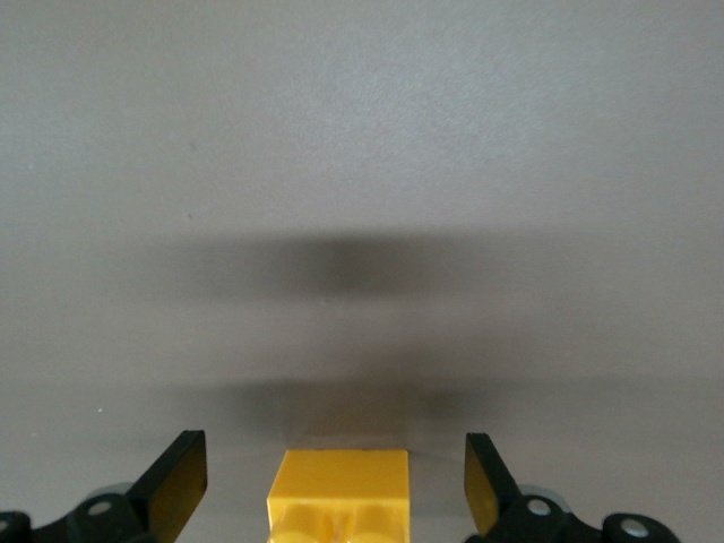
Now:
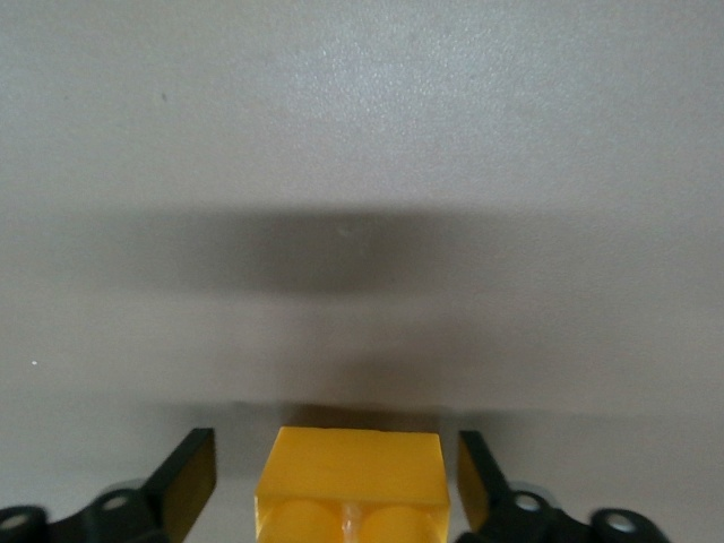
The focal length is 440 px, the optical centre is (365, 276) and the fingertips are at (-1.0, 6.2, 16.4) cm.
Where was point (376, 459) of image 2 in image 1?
[359, 474]
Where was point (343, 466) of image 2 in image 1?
[334, 480]
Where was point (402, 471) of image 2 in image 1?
[378, 482]
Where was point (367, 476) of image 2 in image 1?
[352, 487]
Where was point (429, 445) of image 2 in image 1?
[399, 460]
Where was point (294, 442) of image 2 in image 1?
[297, 461]
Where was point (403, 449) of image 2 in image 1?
[380, 466]
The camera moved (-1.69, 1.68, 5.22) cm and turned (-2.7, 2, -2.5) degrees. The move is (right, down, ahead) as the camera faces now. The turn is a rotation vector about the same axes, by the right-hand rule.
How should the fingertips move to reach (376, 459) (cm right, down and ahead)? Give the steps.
Match in image 1: (359, 474)
Lens distortion: small
Corrected for the turn = (359, 474) rotated by (2.7, -2, 2.5) degrees = (336, 449)
Shift in x = 336 - 376 = -40 px
Pixels from centre = 336 - 365 = -29 px
Depth = (focal length * move right - pixels from centre * move ahead) / shift = (440 * (-1.69) - (-29) * 5.22) / (-40) = (-743.6 - (-151.38)) / (-40) = -592.22 / (-40) = 14.8 cm
Right of the camera = (x - centre x) * depth / focal length = (376 - 365) * 14.8 / 440 = 0.4 cm
Down from the camera = (y - centre y) * depth / focal length = (459 - 276) * 14.8 / 440 = 6.2 cm
From the fingertips = (right, down, depth) - fingertips = (0.4, 6.2, 14.8) - (-1.0, 6.2, 16.4) = (1.4, 0.0, -1.6) cm
Between the fingers? yes
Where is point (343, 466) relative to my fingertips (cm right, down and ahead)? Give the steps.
Match in image 1: (334, 480)
Lens distortion: small
Corrected for the turn = (334, 480) rotated by (2.7, -2, 2.5) degrees = (311, 454)
Shift in x = 311 - 343 = -32 px
Pixels from centre = 311 - 365 = -54 px
Depth = (focal length * move right - pixels from centre * move ahead) / shift = (440 * (-1.69) - (-54) * 5.22) / (-32) = (-743.6 - (-281.88)) / (-32) = -461.72 / (-32) = 14.4 cm
Right of the camera = (x - centre x) * depth / focal length = (343 - 365) * 14.4 / 440 = -0.7 cm
Down from the camera = (y - centre y) * depth / focal length = (466 - 276) * 14.4 / 440 = 6.2 cm
From the fingertips = (right, down, depth) - fingertips = (-0.7, 6.2, 14.4) - (-1.0, 6.2, 16.4) = (0.3, 0.0, -2.0) cm
Between the fingers? yes
